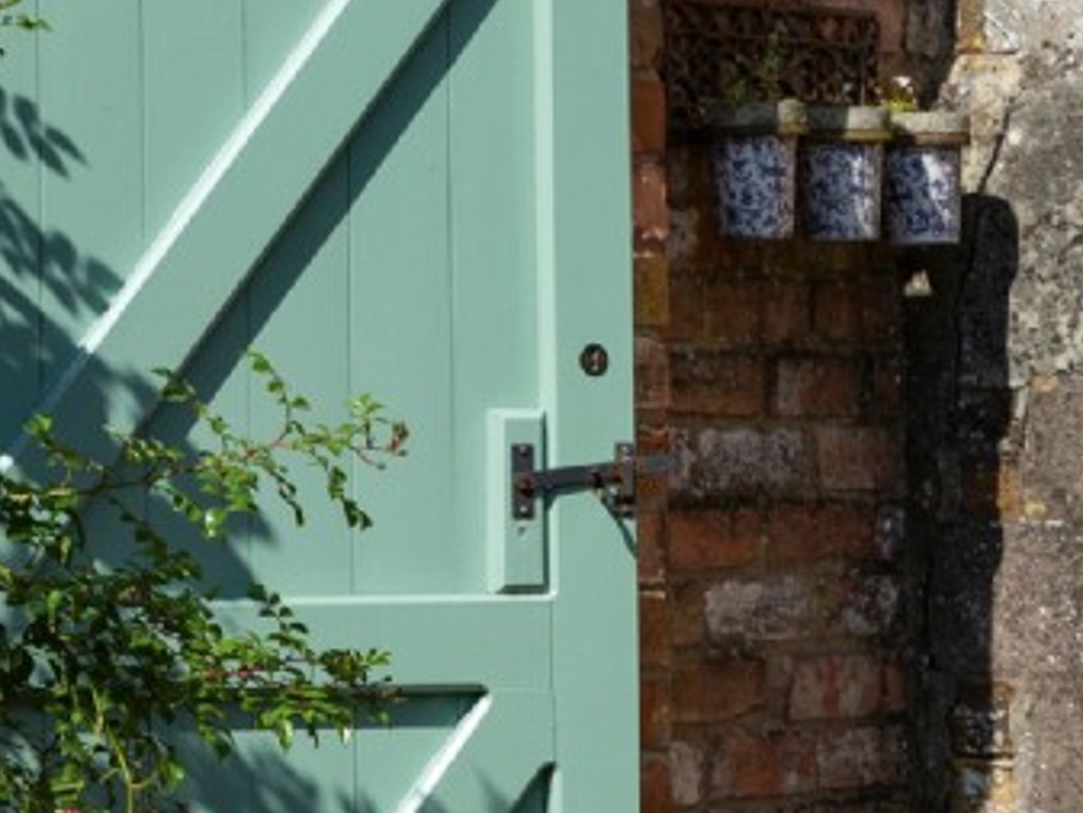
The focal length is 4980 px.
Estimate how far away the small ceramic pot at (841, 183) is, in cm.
764.5
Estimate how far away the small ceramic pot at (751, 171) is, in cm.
753.5
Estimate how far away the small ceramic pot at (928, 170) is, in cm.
777.0
